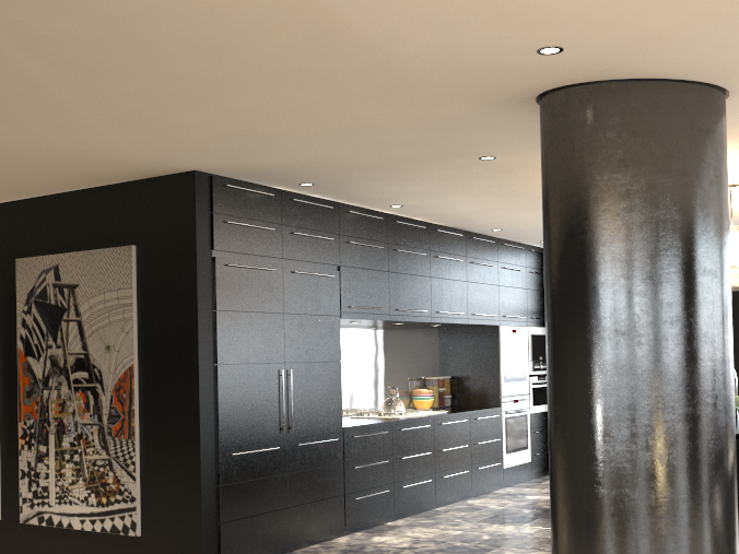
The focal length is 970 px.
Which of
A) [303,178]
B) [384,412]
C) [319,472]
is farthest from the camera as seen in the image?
[384,412]

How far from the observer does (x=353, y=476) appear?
724 cm

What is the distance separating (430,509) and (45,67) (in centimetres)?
552

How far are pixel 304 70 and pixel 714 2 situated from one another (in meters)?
1.58

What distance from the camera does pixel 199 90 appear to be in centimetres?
428

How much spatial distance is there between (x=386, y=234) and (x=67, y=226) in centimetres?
256

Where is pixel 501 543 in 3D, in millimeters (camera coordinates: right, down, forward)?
(927, 1876, 6708)

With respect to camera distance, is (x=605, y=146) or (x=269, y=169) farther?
(x=269, y=169)

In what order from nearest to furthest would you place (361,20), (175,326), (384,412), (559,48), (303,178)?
1. (361,20)
2. (559,48)
3. (175,326)
4. (303,178)
5. (384,412)

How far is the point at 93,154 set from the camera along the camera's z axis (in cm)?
550

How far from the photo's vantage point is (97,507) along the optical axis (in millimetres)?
6243

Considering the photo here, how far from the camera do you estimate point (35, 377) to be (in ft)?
21.8

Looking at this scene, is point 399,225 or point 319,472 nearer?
point 319,472

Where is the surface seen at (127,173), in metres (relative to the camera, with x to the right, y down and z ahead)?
(-1.52, -0.65, 6.05)

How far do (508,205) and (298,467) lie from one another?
2718 millimetres

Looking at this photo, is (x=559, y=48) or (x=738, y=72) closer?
(x=559, y=48)

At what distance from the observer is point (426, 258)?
8.44 m

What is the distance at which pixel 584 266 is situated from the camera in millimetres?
4292

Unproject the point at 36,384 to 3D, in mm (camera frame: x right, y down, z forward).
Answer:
(-2317, 745, 6622)

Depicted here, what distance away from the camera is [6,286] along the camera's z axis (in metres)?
6.90

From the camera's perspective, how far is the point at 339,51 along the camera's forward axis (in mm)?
3814

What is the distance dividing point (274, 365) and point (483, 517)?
247cm

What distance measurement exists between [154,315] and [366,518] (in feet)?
8.05
